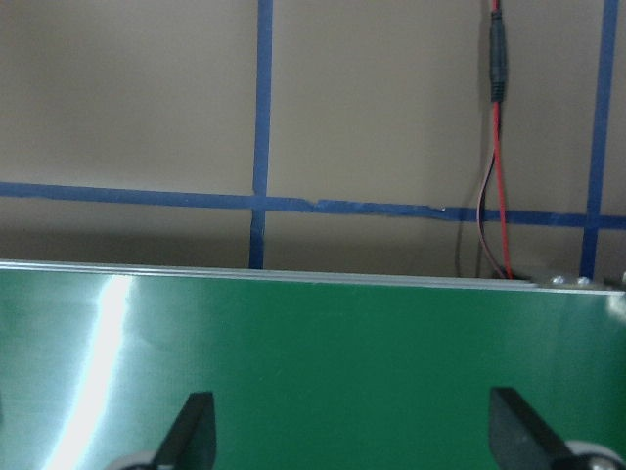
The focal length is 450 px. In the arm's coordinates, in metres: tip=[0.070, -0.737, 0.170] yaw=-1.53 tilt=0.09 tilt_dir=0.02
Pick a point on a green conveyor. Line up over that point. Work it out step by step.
Green conveyor: pixel (342, 372)
Where the gripper would land: (336, 330)
Offset right in the image ≈ 0.004 m
Offset up in the image ≈ -0.024 m
Image right, in the arm's axes = (cos(yaw), sin(yaw)) = (cos(-1.53), sin(-1.53)) = (0.041, -0.999)
Image up, in the arm's axes = (-sin(yaw), cos(yaw)) = (0.999, 0.041)
Move = offset right × image right + offset up × image up = 0.004 × (0.041, -0.999) + (-0.024) × (0.999, 0.041) = (-0.024, -0.005) m
Target = tip + move = (0.070, -0.737) + (-0.024, -0.005) = (0.046, -0.742) m
Distance to move = √((-0.024)² + (-0.005)²) = 0.025 m
Lined up before moving (within 0.02 m)? 0.025 ≥ 0.02, so no
